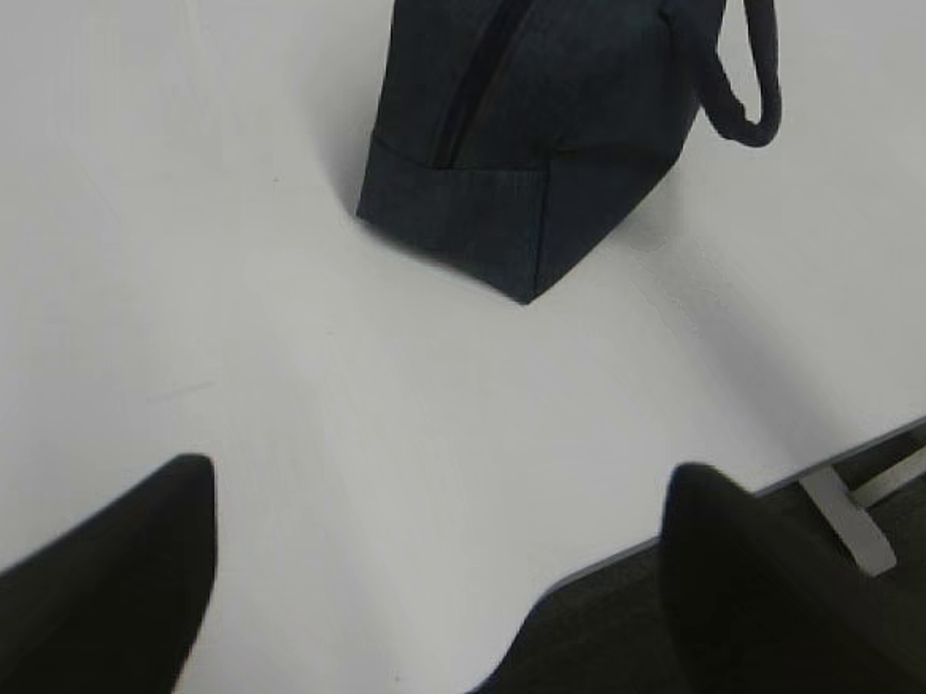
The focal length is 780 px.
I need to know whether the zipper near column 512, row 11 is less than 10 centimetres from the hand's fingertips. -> No
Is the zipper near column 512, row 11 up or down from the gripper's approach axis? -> Up
